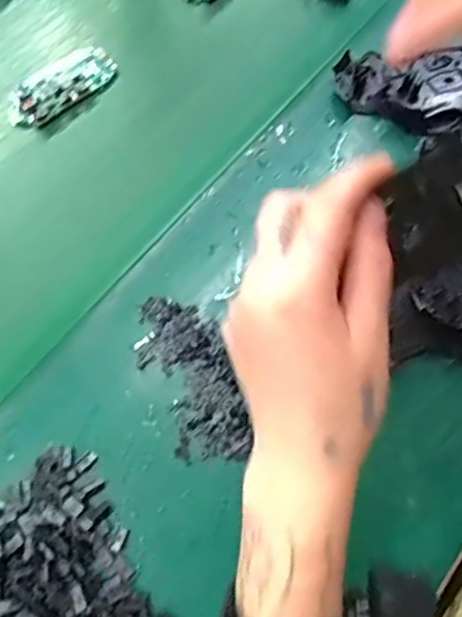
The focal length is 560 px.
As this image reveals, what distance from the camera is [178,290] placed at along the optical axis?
423mm

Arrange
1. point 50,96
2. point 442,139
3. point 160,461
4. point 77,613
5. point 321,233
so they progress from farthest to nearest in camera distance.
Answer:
point 50,96 → point 442,139 → point 160,461 → point 77,613 → point 321,233

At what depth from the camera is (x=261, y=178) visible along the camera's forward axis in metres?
0.446

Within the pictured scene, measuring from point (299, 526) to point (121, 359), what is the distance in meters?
0.206

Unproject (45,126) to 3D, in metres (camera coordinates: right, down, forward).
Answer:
(-0.158, -0.155, 0.488)

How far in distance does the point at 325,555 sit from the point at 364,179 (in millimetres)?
159

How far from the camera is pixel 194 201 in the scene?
1.486 feet

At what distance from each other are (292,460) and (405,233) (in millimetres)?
220

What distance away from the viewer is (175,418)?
38.7 cm

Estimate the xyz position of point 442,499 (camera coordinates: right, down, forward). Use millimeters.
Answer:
(140, 126, 367)

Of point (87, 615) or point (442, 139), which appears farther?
point (442, 139)

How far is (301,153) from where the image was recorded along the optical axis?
46.1 centimetres

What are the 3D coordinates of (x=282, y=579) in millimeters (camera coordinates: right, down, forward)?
(22, 113, 235)

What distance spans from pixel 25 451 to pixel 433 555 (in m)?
0.276

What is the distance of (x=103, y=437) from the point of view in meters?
0.384

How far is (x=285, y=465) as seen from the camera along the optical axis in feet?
0.801

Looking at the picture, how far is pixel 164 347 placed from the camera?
403 millimetres

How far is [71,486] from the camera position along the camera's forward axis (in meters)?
0.368

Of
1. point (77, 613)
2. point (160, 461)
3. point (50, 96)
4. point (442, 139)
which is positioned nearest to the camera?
point (77, 613)

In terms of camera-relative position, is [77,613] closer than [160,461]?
Yes

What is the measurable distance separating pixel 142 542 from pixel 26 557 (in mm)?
69

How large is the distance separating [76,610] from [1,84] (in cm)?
42.5

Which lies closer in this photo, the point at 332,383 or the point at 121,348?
the point at 332,383
